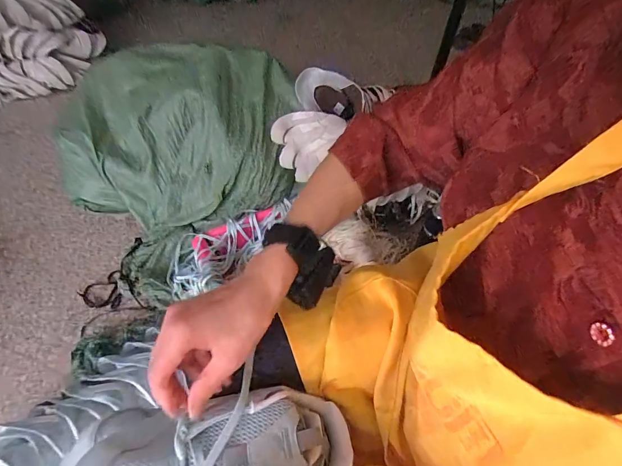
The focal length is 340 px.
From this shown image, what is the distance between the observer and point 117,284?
2.770 ft

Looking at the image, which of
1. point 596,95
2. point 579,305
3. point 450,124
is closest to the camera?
point 579,305

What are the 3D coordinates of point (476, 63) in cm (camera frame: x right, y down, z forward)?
(13.3, -13.6, 27.7)

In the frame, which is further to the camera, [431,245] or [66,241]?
[66,241]

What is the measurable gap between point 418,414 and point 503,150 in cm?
23.2

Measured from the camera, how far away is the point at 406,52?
3.787 feet

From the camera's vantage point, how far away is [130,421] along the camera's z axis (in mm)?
345

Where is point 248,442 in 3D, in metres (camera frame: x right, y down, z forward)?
(-0.054, 0.182, 0.299)

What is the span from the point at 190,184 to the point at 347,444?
739 mm

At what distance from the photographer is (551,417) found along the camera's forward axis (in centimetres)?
18.6

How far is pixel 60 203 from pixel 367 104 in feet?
3.058

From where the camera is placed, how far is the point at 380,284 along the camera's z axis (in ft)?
1.323

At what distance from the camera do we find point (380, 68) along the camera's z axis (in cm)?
116.4

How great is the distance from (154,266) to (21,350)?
32.7 centimetres

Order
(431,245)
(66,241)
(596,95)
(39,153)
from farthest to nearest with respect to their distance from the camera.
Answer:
(39,153)
(66,241)
(431,245)
(596,95)

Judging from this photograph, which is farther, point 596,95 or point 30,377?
point 30,377

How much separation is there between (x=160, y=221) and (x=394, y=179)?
2.343ft

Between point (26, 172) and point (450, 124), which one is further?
point (26, 172)

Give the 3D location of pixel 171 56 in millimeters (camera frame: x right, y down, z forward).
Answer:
(-318, -400, 784)

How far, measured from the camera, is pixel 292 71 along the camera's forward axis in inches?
40.01

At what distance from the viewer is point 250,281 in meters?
0.312

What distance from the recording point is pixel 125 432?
0.327 metres

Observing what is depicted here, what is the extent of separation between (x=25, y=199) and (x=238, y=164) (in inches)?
28.93
